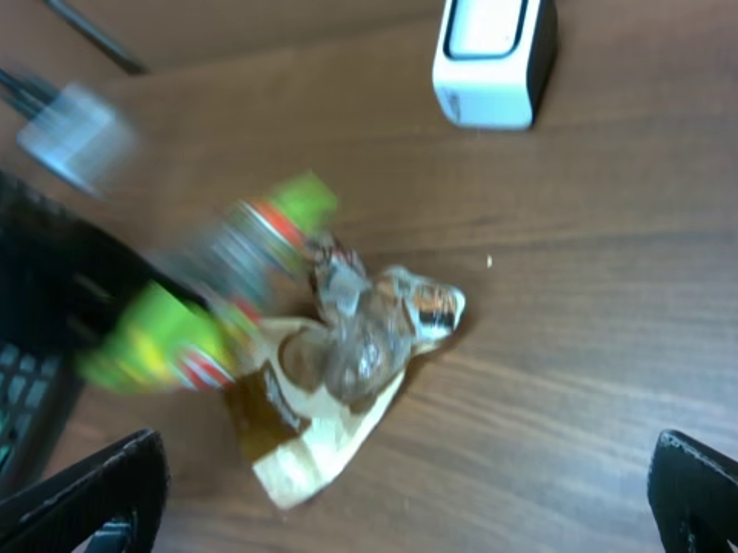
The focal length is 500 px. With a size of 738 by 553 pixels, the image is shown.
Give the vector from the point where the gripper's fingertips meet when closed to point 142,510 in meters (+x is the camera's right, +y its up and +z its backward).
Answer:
(-0.046, -0.007, 0.005)

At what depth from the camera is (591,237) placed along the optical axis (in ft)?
1.215

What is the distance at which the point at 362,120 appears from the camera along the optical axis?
56.1 centimetres

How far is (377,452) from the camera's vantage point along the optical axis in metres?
0.394

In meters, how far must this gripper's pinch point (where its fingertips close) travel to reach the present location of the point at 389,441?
0.313

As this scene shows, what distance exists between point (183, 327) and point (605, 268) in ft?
0.943

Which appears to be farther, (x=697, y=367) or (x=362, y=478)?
(x=362, y=478)

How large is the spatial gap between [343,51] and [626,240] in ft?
1.436

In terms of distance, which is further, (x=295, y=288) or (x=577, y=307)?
(x=295, y=288)

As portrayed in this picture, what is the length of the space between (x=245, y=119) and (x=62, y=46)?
0.525 metres

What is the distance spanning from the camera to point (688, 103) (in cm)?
37.1

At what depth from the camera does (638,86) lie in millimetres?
398

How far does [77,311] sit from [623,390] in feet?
1.062

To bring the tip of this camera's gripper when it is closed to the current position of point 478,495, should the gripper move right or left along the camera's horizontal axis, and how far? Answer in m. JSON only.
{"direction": "right", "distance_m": 0.070}

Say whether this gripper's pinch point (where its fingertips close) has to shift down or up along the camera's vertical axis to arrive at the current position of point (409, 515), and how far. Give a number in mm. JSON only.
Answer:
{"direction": "down", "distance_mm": 140}

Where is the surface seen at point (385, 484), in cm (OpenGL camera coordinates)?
(1.3, -15.9, -38.1)

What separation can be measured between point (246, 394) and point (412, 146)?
0.936ft

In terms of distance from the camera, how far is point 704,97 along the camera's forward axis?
366 millimetres

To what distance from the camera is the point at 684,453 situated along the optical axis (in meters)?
0.080

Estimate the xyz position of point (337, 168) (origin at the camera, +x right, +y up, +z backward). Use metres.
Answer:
(-0.033, 0.119, -0.550)

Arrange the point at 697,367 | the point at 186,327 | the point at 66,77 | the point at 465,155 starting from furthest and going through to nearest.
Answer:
the point at 66,77
the point at 465,155
the point at 697,367
the point at 186,327

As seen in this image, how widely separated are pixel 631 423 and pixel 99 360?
1.038 feet

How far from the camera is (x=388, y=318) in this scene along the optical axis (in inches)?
16.05

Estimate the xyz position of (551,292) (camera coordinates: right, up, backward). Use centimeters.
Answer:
(13.9, -1.2, -37.0)

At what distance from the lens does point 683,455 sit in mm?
80

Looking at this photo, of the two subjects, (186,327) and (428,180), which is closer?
(186,327)

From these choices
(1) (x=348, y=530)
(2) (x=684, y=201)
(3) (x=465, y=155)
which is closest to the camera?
(2) (x=684, y=201)
